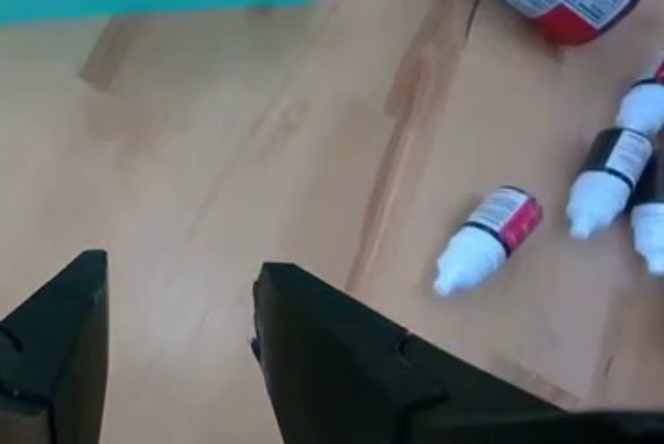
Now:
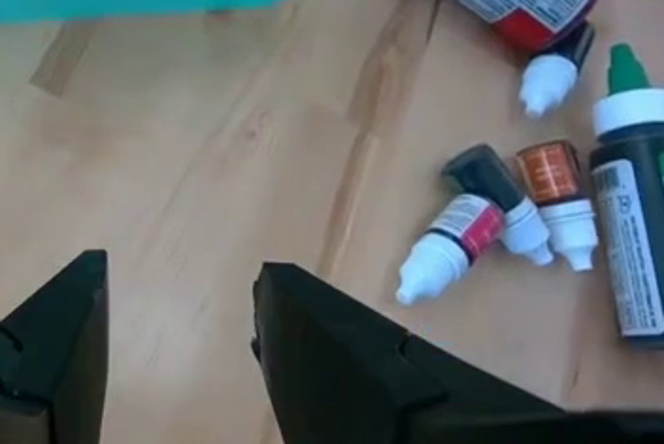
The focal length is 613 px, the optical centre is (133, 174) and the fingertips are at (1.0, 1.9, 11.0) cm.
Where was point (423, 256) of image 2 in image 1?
[460, 248]
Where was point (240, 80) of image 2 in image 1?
[280, 75]
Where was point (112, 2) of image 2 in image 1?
[156, 1]
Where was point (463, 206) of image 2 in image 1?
[500, 200]
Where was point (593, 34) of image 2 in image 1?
[637, 30]
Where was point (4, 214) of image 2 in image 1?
[53, 205]
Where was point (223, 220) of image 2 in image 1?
[262, 212]
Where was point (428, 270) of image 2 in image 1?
[465, 263]
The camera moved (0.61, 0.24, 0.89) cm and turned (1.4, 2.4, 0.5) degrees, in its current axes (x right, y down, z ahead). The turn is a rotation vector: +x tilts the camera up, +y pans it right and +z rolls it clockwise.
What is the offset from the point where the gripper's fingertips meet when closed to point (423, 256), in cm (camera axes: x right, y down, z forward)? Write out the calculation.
In image 1: (460, 248)
Lens distortion: small
Without the rotation = (460, 248) rotated by (-1.4, -2.4, -0.5) degrees = (429, 259)
Parallax in x = 429 - 423 = 6 px, too small to triangulate
Depth by eye ≈ 20.9 cm
Right of the camera = (x - centre x) · depth / focal length = (423 - 133) · 20.9 / 613 = 9.9 cm
Down from the camera = (y - centre y) · depth / focal length = (256 - 174) · 20.9 / 613 = 2.8 cm
Offset = (right, down, depth) - fingertips = (9.9, 2.8, 20.9) - (1.0, 1.9, 11.0) = (8.9, 0.9, 9.9) cm
Would the fingertips close on that exact spot? no
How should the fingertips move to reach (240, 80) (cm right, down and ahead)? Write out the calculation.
In image 1: (280, 75)
Lens distortion: small
Without the rotation = (280, 75) rotated by (-1.4, -2.4, -0.5) degrees = (252, 90)
Parallax in x = 252 - 240 = 12 px
Pixels from centre = 252 - 133 = 119 px
Depth = (focal length · move right - pixels from centre · move ahead) / parallax = (613 · 0.61 - 119 · 0.89) / 12 = (373.93 - 105.91) / 12 = 268.02 / 12 = 22.3 cm
Right of the camera = (x - centre x) · depth / focal length = (240 - 133) · 22.3 / 613 = 3.9 cm
Down from the camera = (y - centre y) · depth / focal length = (80 - 174) · 22.3 / 613 = -3.4 cm
Offset = (right, down, depth) - fingertips = (3.9, -3.4, 22.3) - (1.0, 1.9, 11.0) = (2.9, -5.3, 11.3) cm
Would the fingertips close on that exact spot? no
